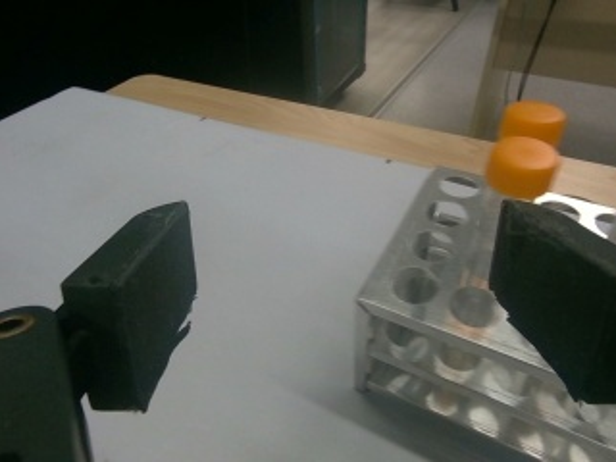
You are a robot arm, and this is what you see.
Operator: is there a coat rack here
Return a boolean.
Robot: False
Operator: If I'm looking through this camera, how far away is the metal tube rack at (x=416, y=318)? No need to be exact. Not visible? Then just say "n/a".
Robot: Close to 0.15 meters.
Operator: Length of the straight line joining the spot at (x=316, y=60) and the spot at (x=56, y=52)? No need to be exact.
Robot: Roughly 0.85 meters in a straight line.
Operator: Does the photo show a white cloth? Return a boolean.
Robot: False
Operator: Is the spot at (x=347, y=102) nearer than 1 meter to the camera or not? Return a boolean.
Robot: False
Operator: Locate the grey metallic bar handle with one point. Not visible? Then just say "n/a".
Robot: n/a
